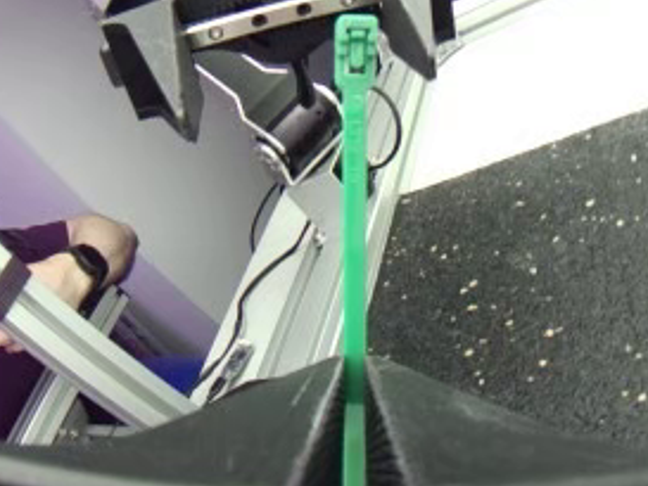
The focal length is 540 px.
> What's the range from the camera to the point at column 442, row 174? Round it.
Roughly 21 inches.
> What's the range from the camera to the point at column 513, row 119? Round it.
Roughly 20 inches.
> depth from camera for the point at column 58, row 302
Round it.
Roughly 11 inches.
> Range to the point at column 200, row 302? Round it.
Roughly 62 inches.
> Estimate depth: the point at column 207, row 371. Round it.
Roughly 21 inches.
